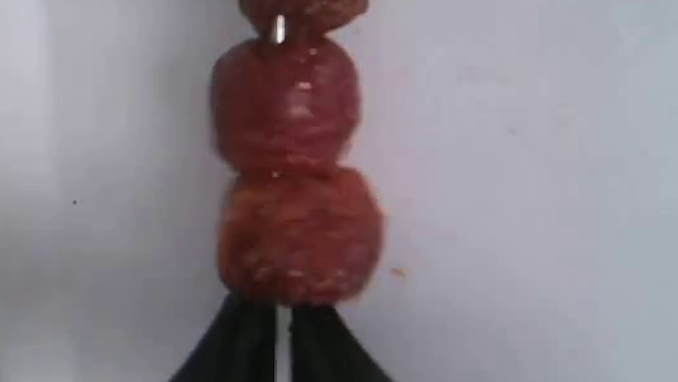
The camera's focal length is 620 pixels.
Getting the TCP in line with the white tray at (x=515, y=48) takes 3.9cm right and 5.5cm up.
